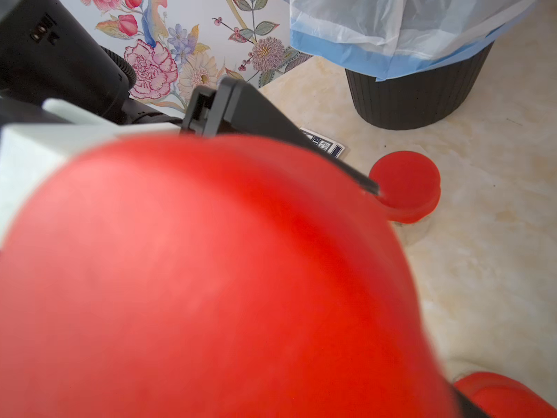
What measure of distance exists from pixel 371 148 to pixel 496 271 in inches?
9.07

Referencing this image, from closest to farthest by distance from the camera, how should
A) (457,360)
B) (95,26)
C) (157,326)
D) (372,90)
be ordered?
(157,326) < (457,360) < (372,90) < (95,26)

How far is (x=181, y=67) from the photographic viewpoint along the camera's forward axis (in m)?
0.580

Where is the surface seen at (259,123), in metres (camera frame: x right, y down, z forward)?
(-0.010, -0.039, 0.111)

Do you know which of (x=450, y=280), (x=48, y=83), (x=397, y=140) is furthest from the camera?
(x=397, y=140)

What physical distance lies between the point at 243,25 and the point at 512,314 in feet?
2.204

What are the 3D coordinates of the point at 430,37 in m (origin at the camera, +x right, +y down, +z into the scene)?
(0.155, -0.164, 0.247)

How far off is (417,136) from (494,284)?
22.2 cm

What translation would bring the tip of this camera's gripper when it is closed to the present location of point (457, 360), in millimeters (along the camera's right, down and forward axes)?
(208, 112, 191)

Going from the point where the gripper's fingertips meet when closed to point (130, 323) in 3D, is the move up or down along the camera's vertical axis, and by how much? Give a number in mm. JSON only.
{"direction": "up", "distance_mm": 31}

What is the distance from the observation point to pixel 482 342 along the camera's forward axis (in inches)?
11.25

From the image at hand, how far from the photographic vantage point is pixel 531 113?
354 mm

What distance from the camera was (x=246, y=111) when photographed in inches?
4.30

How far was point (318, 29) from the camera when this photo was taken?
26.5 cm

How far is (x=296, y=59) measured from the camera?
0.637m

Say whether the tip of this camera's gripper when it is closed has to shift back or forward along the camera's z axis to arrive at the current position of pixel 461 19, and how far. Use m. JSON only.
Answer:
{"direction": "forward", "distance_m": 0.125}

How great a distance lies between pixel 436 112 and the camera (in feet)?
1.223

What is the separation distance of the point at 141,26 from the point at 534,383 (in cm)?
81.8

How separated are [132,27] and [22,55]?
55.0 centimetres

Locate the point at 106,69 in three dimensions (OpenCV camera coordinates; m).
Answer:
(-0.100, -0.076, 0.125)

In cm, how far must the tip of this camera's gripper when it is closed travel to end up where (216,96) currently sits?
10.1

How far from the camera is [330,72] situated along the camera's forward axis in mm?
531

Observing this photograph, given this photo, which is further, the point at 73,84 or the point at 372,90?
the point at 372,90

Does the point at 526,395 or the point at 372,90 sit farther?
the point at 372,90

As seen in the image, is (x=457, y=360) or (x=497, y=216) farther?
(x=497, y=216)

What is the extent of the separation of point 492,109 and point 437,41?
8.16 inches

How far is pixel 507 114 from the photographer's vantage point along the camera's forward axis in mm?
364
